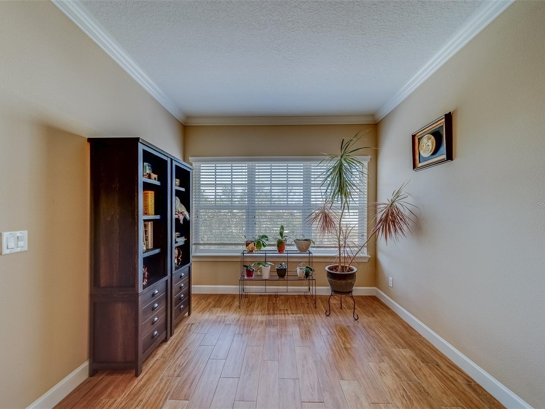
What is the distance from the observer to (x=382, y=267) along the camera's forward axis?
135 inches

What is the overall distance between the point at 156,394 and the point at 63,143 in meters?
1.79

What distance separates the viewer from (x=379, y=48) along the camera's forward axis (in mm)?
2116

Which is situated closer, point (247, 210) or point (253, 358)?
point (253, 358)

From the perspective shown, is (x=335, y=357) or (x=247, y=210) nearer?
(x=335, y=357)

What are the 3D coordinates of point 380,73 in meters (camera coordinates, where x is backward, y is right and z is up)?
(-2.52, 1.08, 1.32)

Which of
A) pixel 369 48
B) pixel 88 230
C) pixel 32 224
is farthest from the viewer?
pixel 369 48

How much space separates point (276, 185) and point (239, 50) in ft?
6.32

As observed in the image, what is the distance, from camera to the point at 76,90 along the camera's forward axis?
5.49 feet

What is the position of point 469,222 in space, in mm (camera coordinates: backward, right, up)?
(-1905, 1486, -139)

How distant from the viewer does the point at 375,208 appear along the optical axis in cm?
361

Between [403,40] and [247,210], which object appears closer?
[403,40]

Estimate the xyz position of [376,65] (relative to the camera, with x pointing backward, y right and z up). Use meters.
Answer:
(-2.37, 0.98, 1.32)

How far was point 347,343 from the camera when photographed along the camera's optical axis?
2291mm

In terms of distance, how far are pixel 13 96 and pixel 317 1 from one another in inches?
74.3

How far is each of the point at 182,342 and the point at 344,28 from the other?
3.00 meters

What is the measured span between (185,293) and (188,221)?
0.82 metres

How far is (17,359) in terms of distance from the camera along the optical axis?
4.25 ft

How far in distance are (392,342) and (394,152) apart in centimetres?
212

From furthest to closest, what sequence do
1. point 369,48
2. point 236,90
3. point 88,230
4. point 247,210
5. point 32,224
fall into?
point 247,210, point 236,90, point 369,48, point 88,230, point 32,224

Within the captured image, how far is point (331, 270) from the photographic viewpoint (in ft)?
9.74

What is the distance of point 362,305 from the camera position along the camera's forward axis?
10.6 feet

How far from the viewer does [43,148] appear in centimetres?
144
